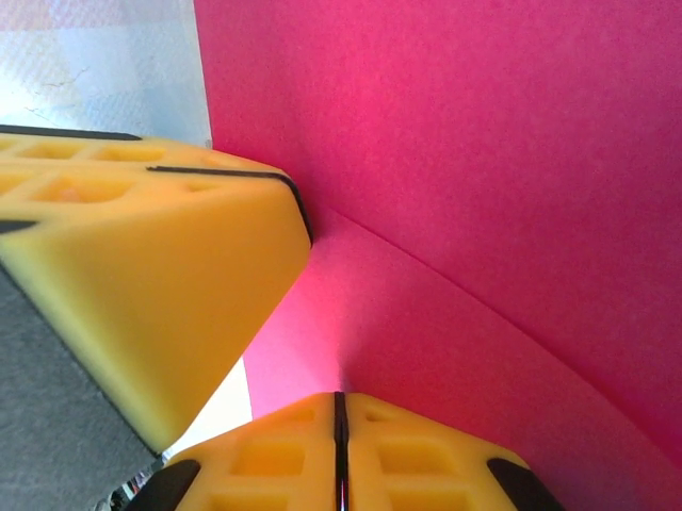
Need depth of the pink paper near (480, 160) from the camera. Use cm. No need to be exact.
5 centimeters
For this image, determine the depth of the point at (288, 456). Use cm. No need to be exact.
7 centimeters
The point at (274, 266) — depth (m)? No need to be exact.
0.06 meters
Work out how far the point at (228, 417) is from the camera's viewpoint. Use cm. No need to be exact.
16 centimeters
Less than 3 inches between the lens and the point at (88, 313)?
yes
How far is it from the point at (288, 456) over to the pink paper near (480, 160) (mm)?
56 millimeters
